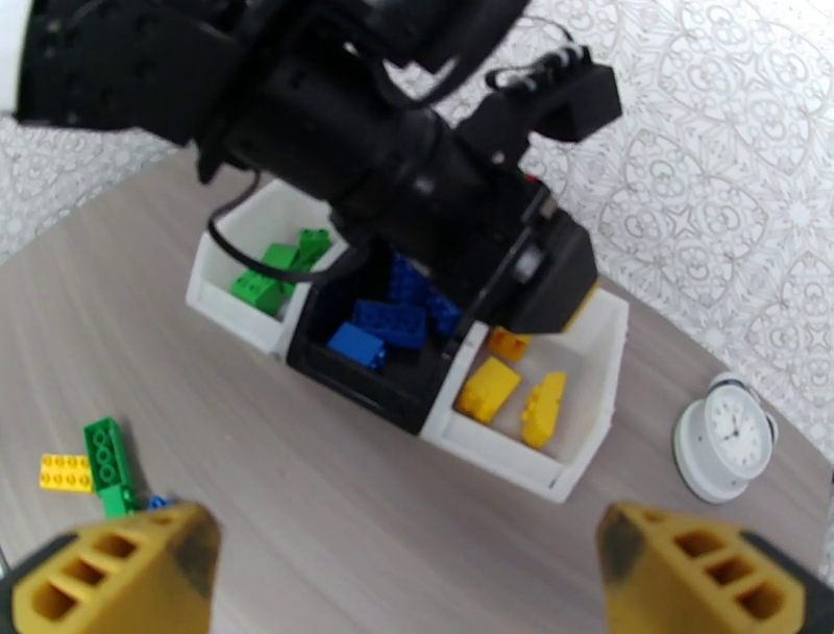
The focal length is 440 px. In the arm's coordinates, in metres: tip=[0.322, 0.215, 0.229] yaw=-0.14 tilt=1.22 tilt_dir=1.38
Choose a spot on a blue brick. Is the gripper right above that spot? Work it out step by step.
Blue brick: pixel (407, 287)
Where the gripper would land: (383, 606)
Gap right in the image ≈ 0.012 m
Gap up in the image ≈ 0.262 m
Image right, in the arm's axes = (cos(yaw), sin(yaw)) = (cos(-0.14), sin(-0.14)) = (0.990, -0.140)
Image up, in the arm's axes = (-sin(yaw), cos(yaw)) = (0.140, 0.990)
Move = gap right × image right + gap up × image up = 0.012 × (0.990, -0.140) + 0.262 × (0.140, 0.990) = (0.049, 0.258) m
Target = tip + move = (0.322, 0.215) + (0.049, 0.258) = (0.371, 0.473) m
Distance to move = √(0.049² + 0.258²) = 0.263 m
Lined up (within 0.02 m)? 0.263 ≥ 0.02, so no
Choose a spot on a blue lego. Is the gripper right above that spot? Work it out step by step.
Blue lego: pixel (351, 342)
Where the gripper would land: (383, 606)
Gap right in the image ≈ -0.032 m
Gap up in the image ≈ 0.199 m
Image right, in the arm's axes = (cos(yaw), sin(yaw)) = (cos(-0.14), sin(-0.14)) = (0.990, -0.140)
Image up, in the arm's axes = (-sin(yaw), cos(yaw)) = (0.140, 0.990)
Move = gap right × image right + gap up × image up = -0.032 × (0.990, -0.140) + 0.199 × (0.140, 0.990) = (-0.004, 0.201) m
Target = tip + move = (0.322, 0.215) + (-0.004, 0.201) = (0.318, 0.416) m
Distance to move = √((-0.004)² + 0.201²) = 0.201 m
Lined up (within 0.02 m)? 0.201 ≥ 0.02, so no
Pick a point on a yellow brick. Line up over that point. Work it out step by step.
Yellow brick: pixel (68, 473)
Where the gripper would land: (383, 606)
Gap right in the image ≈ -0.271 m
Gap up in the image ≈ 0.054 m
Image right, in the arm's axes = (cos(yaw), sin(yaw)) = (cos(-0.14), sin(-0.14)) = (0.990, -0.140)
Image up, in the arm's axes = (-sin(yaw), cos(yaw)) = (0.140, 0.990)
Move = gap right × image right + gap up × image up = -0.271 × (0.990, -0.140) + 0.054 × (0.140, 0.990) = (-0.261, 0.091) m
Target = tip + move = (0.322, 0.215) + (-0.261, 0.091) = (0.061, 0.306) m
Distance to move = √((-0.261)² + 0.091²) = 0.276 m
Lined up to begin with (within 0.02 m)? 0.276 ≥ 0.02, so no
